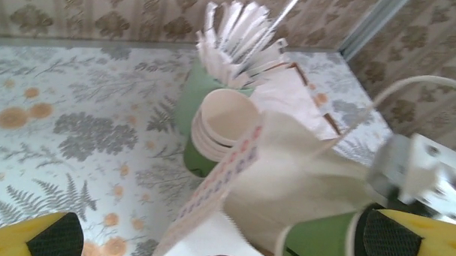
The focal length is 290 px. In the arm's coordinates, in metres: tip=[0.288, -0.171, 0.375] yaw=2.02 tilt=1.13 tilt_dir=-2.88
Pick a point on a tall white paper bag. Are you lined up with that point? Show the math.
Tall white paper bag: at (306, 162)
Where the gripper would land if lowered straight down: below the picture
Error right in the picture ≈ 0.146 m
Error up in the picture ≈ 0.117 m
Picture right, in the arm's axes = (cos(yaw), sin(yaw)) = (cos(2.02), sin(2.02)) = (-0.434, 0.901)
Picture up, in the arm's axes = (-sin(yaw), cos(yaw)) = (-0.901, -0.434)
Move = error right × picture right + error up × picture up = 0.146 × (-0.434, 0.901) + 0.117 × (-0.901, -0.434) = (-0.169, 0.081) m
New position = tip + move = (0.288, -0.171) + (-0.169, 0.081) = (0.119, -0.090) m
Length of the move = √((-0.169)² + 0.081²) = 0.187 m
Lined up (within 0.02 m)? 0.187 ≥ 0.02, so no
